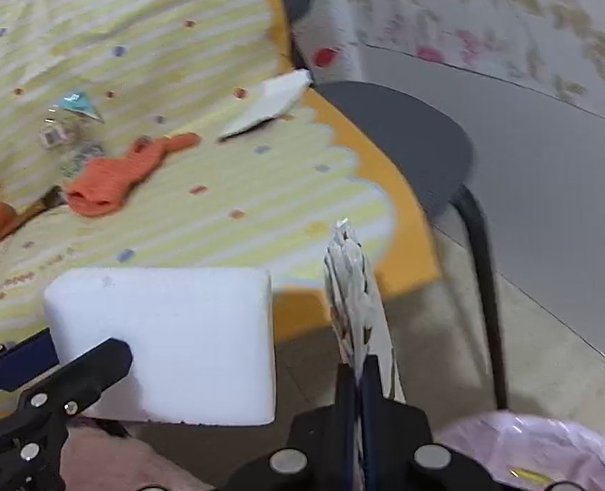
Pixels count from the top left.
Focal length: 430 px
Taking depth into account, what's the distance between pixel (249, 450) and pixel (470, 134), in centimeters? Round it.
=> 66
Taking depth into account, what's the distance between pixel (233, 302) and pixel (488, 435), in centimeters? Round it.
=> 29
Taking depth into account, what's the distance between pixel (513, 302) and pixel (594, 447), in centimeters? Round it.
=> 49
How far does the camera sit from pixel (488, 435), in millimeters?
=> 333
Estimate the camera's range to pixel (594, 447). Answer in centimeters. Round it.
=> 28
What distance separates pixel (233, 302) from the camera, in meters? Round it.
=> 0.17
